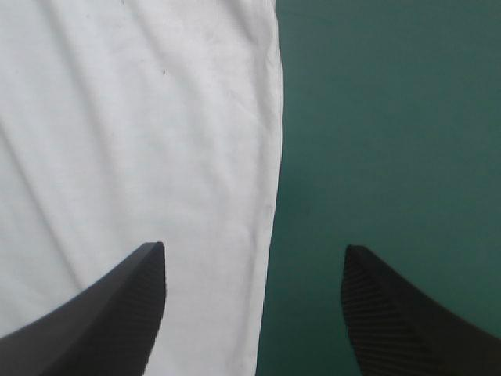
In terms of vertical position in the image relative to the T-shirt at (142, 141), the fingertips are further down.
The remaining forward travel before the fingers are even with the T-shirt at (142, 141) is 0.155 metres.
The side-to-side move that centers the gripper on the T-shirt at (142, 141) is 0.076 metres to the left.
